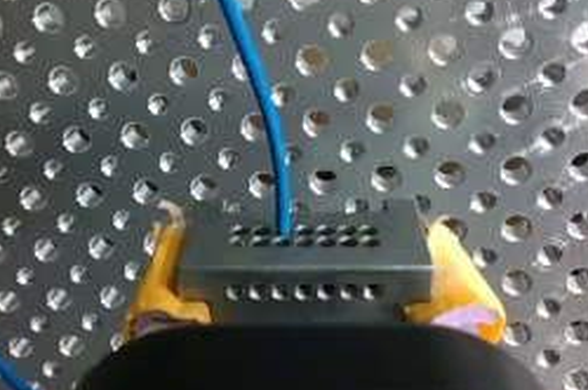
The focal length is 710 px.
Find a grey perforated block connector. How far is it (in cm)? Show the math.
Position in the image: (335, 273)
Opposite edges: (179, 265), (428, 260)
Apparent size = √((428 − 179)² + (265 − 260)²) = 249 px
Actual size ≈ 4.1 cm
Distance = focal length × actual size ÷ apparent size = 710 × 4.1 ÷ 249 = 11.7 cm
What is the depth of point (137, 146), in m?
0.233
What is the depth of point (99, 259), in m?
0.250
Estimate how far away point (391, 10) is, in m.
0.208
